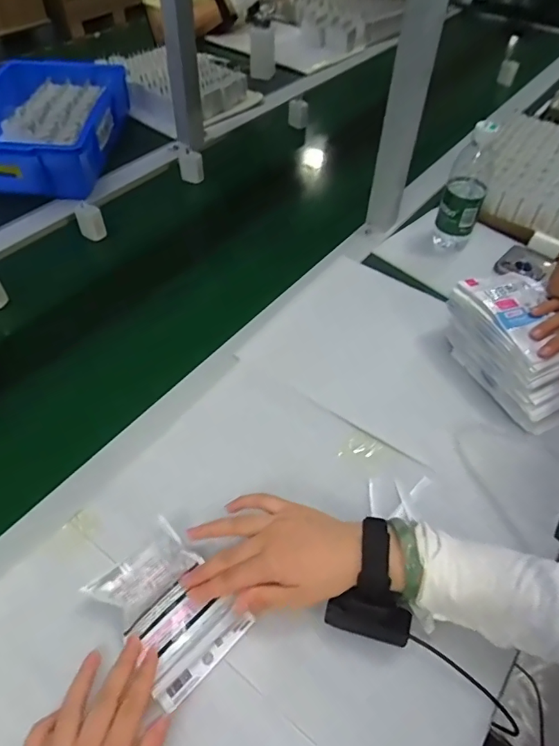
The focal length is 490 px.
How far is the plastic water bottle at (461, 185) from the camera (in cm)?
74.2
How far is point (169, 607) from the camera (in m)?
0.406
